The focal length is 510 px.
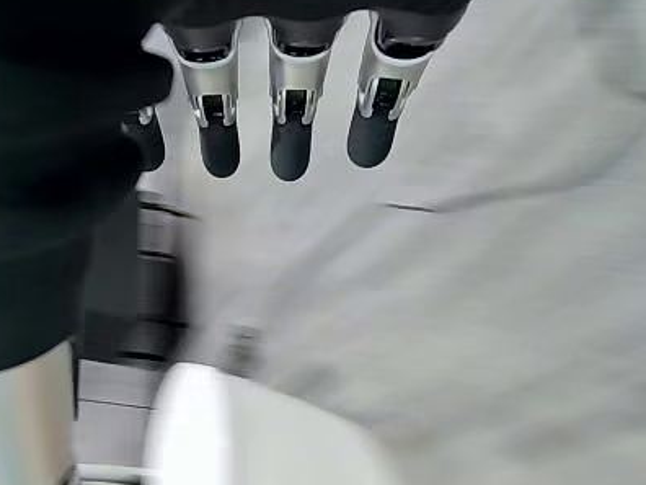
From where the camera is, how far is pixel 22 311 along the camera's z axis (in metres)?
0.060

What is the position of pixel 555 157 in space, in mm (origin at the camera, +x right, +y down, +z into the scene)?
(302, -109, 756)

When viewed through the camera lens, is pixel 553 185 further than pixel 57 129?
Yes

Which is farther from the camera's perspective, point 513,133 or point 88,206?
point 513,133

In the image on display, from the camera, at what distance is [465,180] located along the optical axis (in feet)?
2.858

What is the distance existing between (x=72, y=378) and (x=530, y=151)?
0.794 m

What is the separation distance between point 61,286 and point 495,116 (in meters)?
0.863

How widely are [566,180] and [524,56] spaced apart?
0.215 metres

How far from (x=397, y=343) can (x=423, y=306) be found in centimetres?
8.2

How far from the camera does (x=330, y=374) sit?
40.59 inches

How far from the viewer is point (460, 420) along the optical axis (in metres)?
0.769

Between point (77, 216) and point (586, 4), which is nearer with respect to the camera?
point (77, 216)

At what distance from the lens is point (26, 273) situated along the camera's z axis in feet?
0.187

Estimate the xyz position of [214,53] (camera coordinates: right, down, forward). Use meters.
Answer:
(-0.026, -0.045, 0.125)

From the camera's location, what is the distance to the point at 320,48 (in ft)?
0.466

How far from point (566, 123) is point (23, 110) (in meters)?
0.803

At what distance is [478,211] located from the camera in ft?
2.744

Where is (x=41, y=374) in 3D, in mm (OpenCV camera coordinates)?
(-41, 19, 69)

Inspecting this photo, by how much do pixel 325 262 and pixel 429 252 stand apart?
289mm

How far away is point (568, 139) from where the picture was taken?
0.749 metres

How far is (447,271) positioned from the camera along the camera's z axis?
2.813 ft
